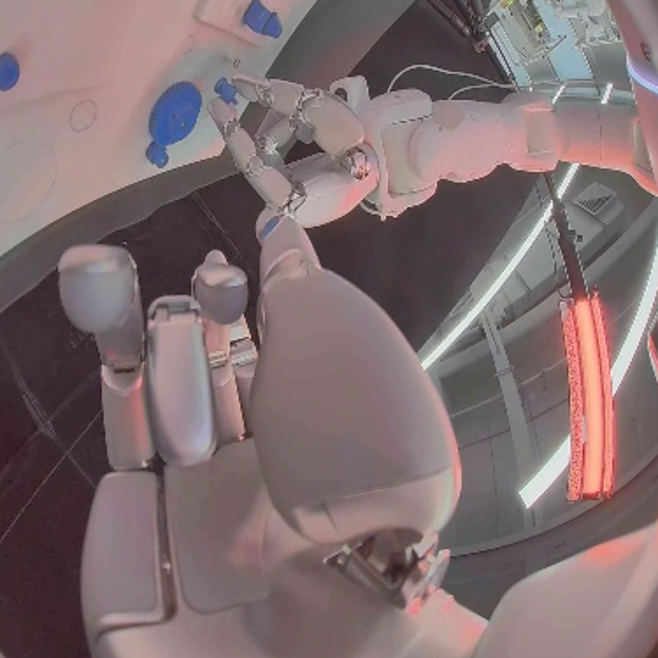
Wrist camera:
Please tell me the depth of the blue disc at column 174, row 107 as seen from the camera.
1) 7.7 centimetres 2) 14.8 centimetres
2)
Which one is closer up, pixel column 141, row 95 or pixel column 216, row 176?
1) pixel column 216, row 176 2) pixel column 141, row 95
2)
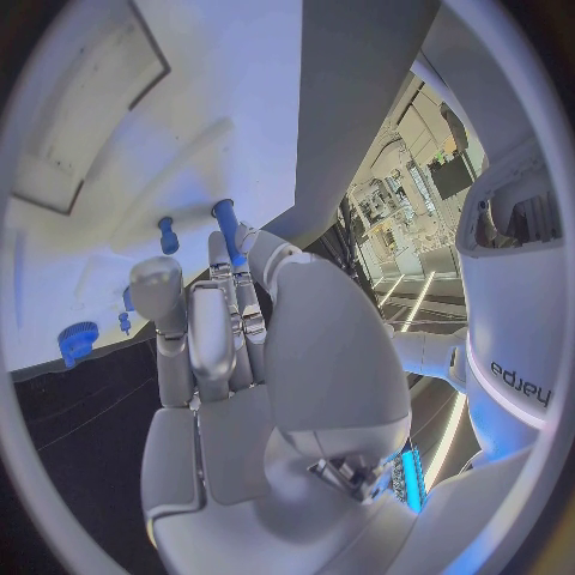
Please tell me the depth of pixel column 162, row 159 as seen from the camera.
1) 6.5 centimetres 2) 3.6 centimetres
1)
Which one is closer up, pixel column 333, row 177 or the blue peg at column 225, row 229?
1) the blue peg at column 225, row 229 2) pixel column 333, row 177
1)
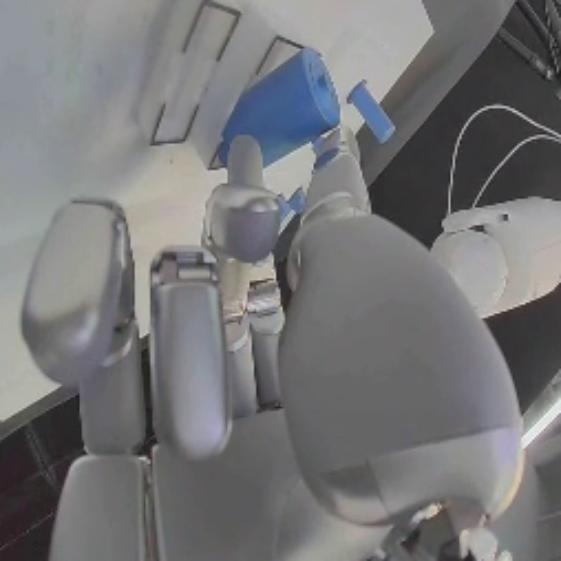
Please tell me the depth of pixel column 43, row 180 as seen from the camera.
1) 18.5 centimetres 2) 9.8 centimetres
2)
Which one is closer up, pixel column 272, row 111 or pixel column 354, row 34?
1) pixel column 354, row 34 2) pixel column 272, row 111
2)
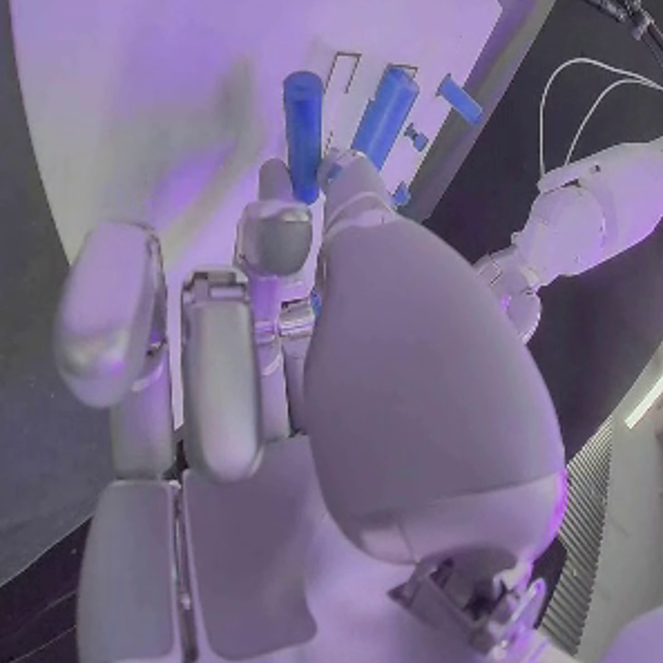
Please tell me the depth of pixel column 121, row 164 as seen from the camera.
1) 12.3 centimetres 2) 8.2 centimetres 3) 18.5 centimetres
2)
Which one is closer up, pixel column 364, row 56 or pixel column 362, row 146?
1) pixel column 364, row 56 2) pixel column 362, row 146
1)
